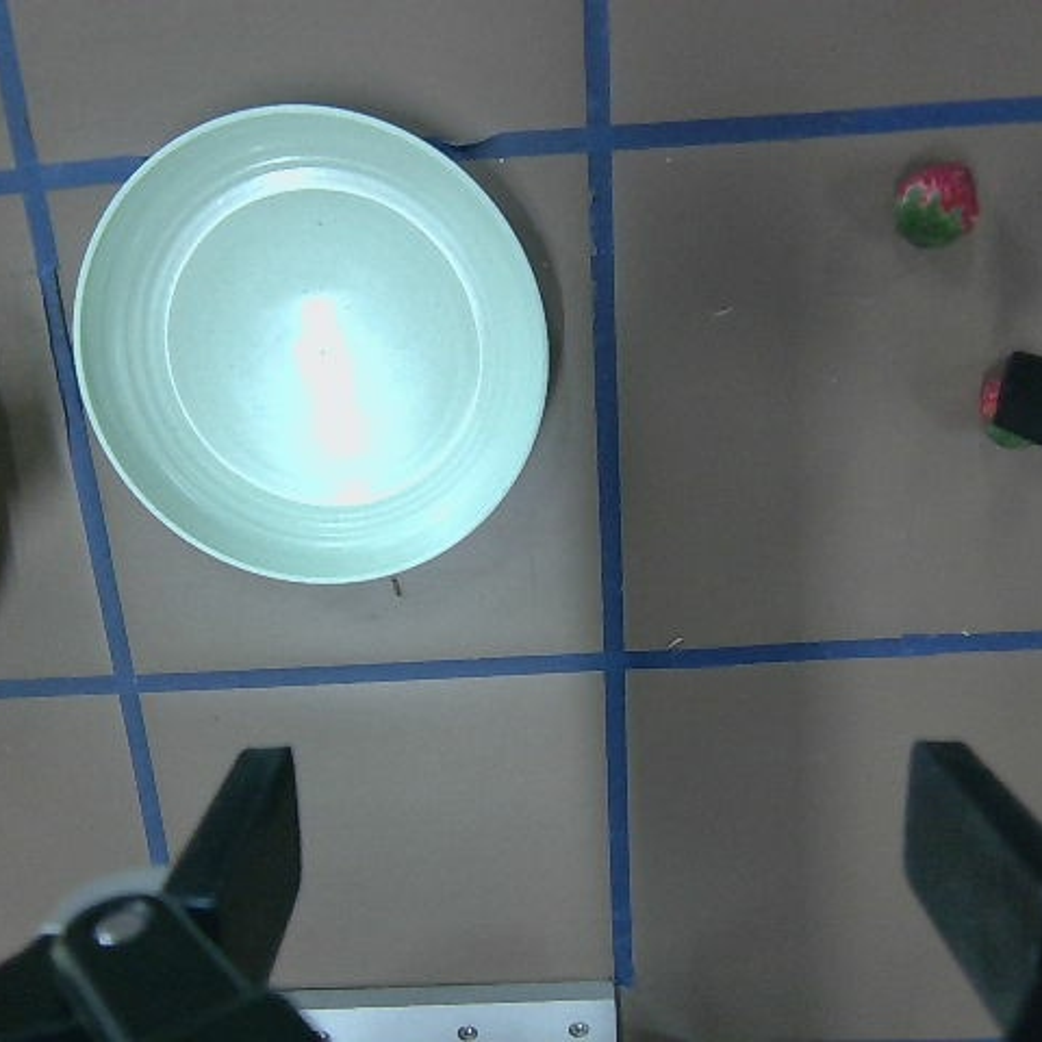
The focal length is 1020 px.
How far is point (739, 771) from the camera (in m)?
0.506
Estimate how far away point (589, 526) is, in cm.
46.8
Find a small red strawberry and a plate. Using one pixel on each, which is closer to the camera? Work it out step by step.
Small red strawberry: pixel (936, 200), depth ≈ 39.4 cm
Plate: pixel (309, 331), depth ≈ 43.6 cm
Compare the depths: 39.4 < 43.6
Closer to the camera: small red strawberry
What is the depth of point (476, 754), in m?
0.505
